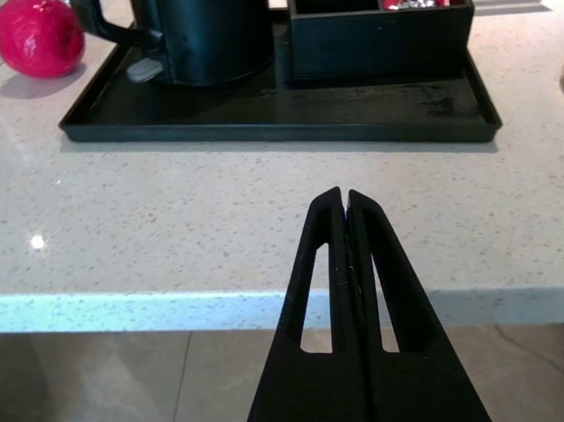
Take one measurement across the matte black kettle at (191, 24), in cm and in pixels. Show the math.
True size ≈ 17.0 cm
Opposite edges: (81, 24), (270, 24)
Size in pixels = 270 − 81 = 189 px
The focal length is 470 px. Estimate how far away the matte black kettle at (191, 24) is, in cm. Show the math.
Distance from the camera = focal length × true size / size in pixels = 470 × 17.0 / 189 = 42.3 cm
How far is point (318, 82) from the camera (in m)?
0.447
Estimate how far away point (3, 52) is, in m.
0.432
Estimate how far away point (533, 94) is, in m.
0.428
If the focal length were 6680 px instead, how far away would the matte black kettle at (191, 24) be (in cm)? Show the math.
Distance from the camera = focal length × true size / size in pixels = 6680 × 17.0 / 189 = 600.8 cm
